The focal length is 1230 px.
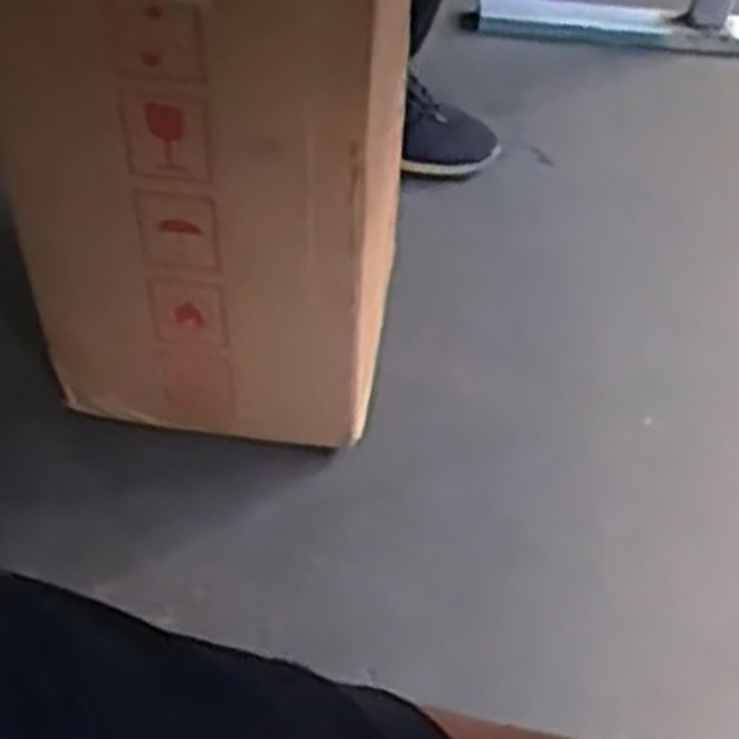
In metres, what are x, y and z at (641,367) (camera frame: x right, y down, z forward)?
(0.286, -0.002, 1.273)

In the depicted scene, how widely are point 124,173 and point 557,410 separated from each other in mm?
533

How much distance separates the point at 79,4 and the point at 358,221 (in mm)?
257

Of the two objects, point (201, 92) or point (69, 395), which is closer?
point (201, 92)

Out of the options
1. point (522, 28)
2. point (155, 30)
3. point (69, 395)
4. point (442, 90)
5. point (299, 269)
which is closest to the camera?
point (155, 30)

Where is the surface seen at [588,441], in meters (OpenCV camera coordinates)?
(0.223, 0.073, 1.239)

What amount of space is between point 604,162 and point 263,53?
0.724 m

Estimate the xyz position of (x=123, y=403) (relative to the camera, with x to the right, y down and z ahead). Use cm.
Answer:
(-22.3, 3.1, 113.5)

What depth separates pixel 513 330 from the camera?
4.197 feet

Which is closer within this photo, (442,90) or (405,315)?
(405,315)

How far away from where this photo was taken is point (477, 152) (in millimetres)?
1394

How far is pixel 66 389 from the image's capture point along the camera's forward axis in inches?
44.93

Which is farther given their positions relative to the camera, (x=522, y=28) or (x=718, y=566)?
(x=522, y=28)

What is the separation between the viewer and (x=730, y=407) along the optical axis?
4.104 ft

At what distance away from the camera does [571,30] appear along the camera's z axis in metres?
1.580

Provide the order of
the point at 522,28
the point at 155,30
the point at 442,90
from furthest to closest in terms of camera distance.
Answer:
the point at 522,28
the point at 442,90
the point at 155,30

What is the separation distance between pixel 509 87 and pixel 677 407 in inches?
19.10

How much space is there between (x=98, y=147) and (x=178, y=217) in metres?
0.079

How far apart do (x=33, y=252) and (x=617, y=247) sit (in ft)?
2.134

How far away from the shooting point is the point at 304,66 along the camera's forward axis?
82.2cm

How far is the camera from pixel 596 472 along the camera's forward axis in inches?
48.48

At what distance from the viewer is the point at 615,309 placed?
1.310 metres

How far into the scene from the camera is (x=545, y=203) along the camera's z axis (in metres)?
1.389
